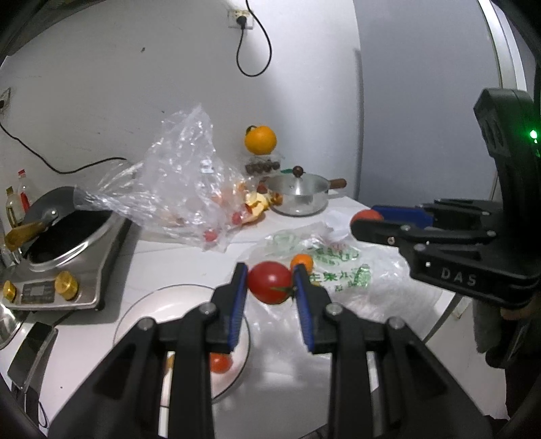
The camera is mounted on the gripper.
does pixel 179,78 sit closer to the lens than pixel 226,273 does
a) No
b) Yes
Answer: a
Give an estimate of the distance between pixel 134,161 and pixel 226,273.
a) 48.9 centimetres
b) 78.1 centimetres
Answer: a
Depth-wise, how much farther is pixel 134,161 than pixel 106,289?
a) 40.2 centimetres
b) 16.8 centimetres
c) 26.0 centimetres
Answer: c
